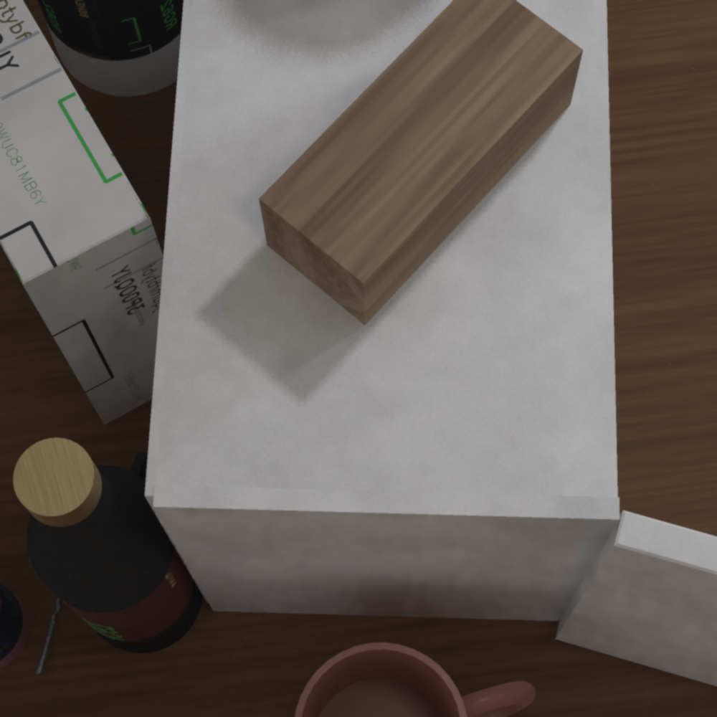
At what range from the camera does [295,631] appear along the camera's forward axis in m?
0.794

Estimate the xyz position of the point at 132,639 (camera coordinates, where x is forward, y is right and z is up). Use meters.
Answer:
(0.750, -0.107, -0.133)

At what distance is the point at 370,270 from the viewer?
0.574 metres

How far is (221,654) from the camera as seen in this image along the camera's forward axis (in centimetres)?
79.1

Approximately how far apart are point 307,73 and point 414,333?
4.80 inches

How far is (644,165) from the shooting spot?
0.876 meters

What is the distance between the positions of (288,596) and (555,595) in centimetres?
12.7

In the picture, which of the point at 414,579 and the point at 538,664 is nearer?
the point at 414,579

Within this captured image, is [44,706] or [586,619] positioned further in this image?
[44,706]

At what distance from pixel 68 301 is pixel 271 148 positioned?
0.115 meters

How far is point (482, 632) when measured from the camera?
2.599ft

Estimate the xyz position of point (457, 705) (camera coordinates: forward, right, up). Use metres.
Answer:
(0.687, 0.043, -0.151)

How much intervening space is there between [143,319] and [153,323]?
0.46 inches

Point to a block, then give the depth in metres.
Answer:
(419, 150), 0.589 metres

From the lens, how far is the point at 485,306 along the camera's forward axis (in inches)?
24.22

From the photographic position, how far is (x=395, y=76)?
23.61 inches

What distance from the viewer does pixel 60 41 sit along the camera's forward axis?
0.863 m

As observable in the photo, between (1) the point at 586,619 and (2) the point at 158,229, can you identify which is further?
(2) the point at 158,229
